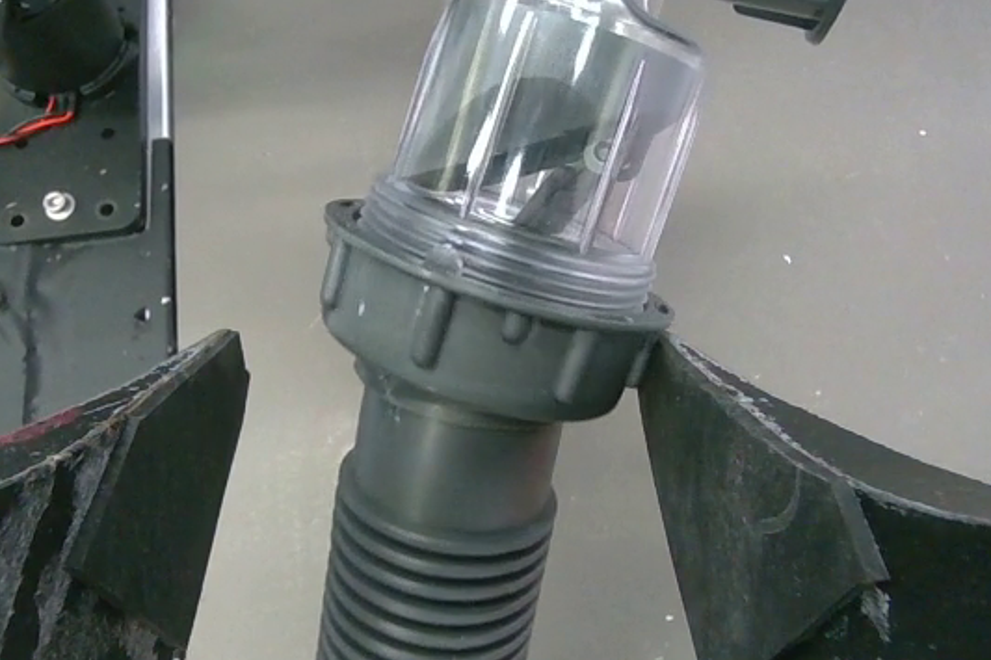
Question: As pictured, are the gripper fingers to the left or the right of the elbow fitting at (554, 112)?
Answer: left

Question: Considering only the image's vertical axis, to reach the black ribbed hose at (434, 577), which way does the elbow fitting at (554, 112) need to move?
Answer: down

